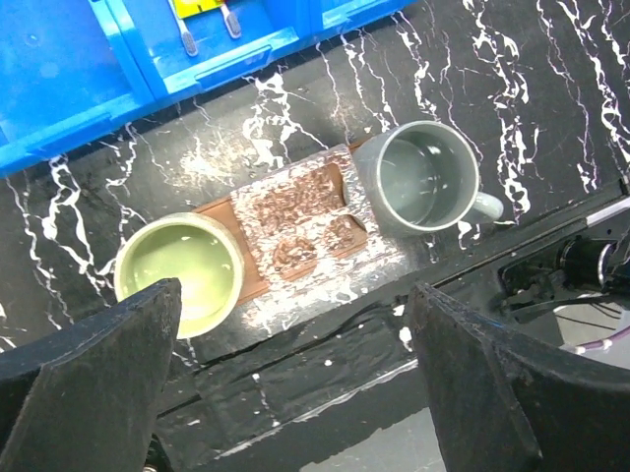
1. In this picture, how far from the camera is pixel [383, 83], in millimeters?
That's 462 millimeters.
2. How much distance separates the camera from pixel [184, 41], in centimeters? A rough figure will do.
That's 41 centimeters.
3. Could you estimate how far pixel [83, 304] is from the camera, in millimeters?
I'd estimate 401 millimeters.
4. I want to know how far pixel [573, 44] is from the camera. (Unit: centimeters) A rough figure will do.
Roughly 51 centimeters.
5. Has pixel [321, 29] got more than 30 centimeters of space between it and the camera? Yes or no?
Yes
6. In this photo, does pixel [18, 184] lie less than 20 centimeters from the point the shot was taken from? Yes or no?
No
